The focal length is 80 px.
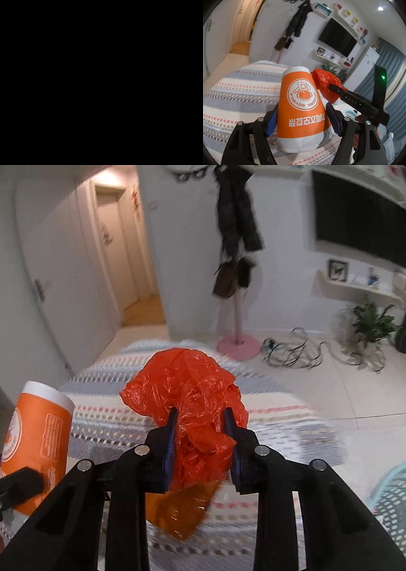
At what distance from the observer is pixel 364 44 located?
5.787 feet

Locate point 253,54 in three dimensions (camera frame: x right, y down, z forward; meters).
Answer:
(-1.148, -0.669, 1.386)

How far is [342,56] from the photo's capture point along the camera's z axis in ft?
6.511

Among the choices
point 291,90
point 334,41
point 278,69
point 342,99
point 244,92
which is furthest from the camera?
point 334,41

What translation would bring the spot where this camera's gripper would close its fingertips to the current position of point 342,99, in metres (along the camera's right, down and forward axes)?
(0.077, -0.004, 0.009)

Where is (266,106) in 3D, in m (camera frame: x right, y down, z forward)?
(-0.114, 0.068, 0.209)

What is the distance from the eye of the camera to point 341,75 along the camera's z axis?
2359 mm

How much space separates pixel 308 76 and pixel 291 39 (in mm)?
1334

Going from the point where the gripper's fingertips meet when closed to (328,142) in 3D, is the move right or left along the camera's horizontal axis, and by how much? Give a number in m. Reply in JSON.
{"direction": "right", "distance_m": 0.029}

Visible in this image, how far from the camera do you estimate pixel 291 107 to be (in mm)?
92

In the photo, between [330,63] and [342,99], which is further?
[330,63]

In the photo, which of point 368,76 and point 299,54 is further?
point 368,76

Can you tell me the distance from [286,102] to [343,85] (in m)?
2.747

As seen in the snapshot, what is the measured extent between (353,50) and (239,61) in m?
3.082

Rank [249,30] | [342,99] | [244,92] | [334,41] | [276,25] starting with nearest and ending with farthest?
1. [342,99]
2. [244,92]
3. [276,25]
4. [334,41]
5. [249,30]

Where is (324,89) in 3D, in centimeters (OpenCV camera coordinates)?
(5.4, 1.5, 20.5)

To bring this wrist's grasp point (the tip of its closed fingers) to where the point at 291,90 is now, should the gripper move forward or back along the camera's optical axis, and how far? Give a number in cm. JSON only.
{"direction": "back", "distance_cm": 2.4}

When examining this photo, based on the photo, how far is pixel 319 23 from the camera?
49.59 inches

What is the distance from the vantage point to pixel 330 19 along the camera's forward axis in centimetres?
116.5

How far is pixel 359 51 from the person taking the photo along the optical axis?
6.458 ft

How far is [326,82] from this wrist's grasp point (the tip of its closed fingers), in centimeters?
10.6

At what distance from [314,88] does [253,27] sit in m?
3.390

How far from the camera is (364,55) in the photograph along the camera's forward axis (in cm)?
180.6

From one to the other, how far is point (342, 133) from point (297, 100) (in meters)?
0.066

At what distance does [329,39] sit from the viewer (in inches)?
59.53

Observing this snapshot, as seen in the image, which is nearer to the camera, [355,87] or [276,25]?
[276,25]

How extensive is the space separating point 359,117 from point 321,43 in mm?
1813
